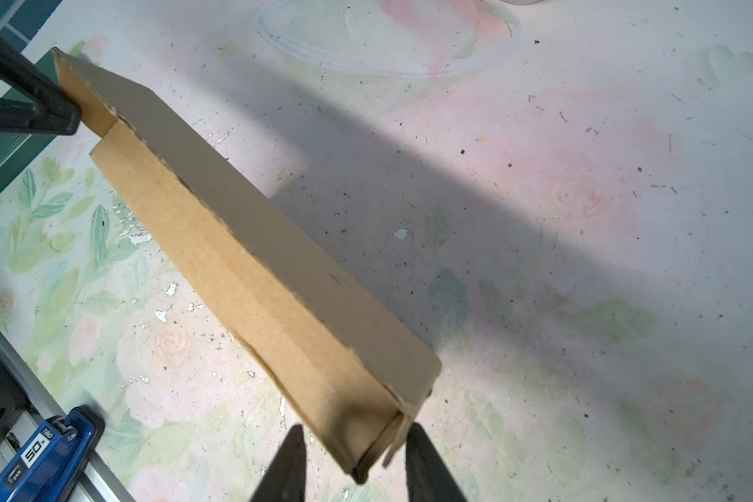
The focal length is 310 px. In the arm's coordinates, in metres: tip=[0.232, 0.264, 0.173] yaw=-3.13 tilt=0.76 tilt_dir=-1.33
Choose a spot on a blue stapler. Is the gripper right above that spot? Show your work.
Blue stapler: pixel (24, 499)
Spot straight below the gripper: (356, 428)
Offset right in the picture ≈ -0.293 m
Offset up in the picture ≈ -0.082 m
Picture right, in the arm's axes = (cos(yaw), sin(yaw)) = (cos(-3.13), sin(-3.13)) = (-1.000, -0.012)
Picture up, in the arm's axes = (-sin(yaw), cos(yaw)) = (0.012, -1.000)
Move = offset right × picture right + offset up × picture up = -0.293 × (-1.000, -0.012) + (-0.082) × (0.012, -1.000) = (0.292, 0.086) m
Goal = tip + move = (0.232, 0.264) + (0.292, 0.086) = (0.524, 0.350) m
Length of the move = √(0.292² + 0.086²) = 0.304 m
Lined up (within 0.02 m)? 0.304 ≥ 0.02, so no
